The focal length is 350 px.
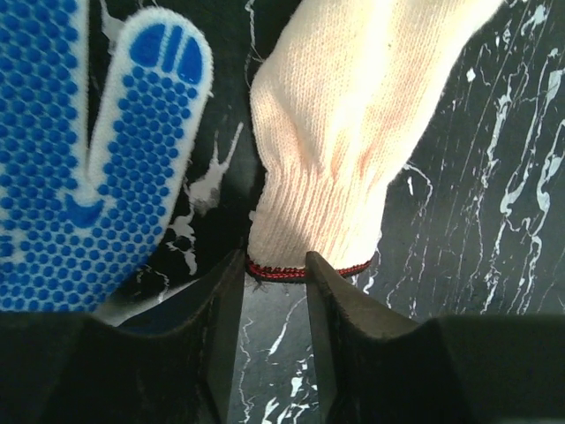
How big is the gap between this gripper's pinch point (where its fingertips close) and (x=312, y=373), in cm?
9.3

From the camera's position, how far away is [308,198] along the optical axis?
14.0 cm

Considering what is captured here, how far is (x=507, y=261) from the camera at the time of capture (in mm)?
261

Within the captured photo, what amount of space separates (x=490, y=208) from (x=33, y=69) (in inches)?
9.88

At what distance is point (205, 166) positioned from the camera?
132 mm

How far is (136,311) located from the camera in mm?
139

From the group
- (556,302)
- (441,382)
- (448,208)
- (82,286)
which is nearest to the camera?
(441,382)

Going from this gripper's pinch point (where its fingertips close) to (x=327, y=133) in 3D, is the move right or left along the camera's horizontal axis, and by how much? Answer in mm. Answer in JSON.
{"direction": "right", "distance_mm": 20}

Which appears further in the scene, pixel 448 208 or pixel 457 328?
pixel 448 208

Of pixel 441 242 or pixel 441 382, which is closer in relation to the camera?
pixel 441 382

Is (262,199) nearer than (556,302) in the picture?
Yes

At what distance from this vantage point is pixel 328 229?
5.76 inches

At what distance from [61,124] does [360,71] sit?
0.329 ft

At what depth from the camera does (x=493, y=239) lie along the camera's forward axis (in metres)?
0.242

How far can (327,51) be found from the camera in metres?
0.118

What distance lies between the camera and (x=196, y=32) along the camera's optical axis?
0.369 feet

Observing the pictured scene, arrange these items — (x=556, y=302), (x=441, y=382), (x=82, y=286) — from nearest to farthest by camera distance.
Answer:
(x=441, y=382)
(x=82, y=286)
(x=556, y=302)

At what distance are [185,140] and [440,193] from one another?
0.150m

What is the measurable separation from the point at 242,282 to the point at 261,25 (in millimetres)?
97

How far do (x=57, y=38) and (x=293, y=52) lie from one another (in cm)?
7.1

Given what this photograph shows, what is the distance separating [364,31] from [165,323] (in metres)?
0.112

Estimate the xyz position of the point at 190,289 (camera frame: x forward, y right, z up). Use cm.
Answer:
(9.9, -2.4, -2.1)

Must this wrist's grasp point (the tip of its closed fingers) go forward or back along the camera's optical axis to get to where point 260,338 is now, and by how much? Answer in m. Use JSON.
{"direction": "forward", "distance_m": 0.025}

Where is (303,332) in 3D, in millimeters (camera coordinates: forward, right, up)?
(187, 15, -63)

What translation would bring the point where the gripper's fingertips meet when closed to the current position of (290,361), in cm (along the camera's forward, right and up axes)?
(4.0, 0.9, -6.2)

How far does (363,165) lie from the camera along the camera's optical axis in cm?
14.2

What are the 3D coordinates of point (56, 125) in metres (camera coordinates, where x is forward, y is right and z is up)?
(0.103, -0.066, 0.027)
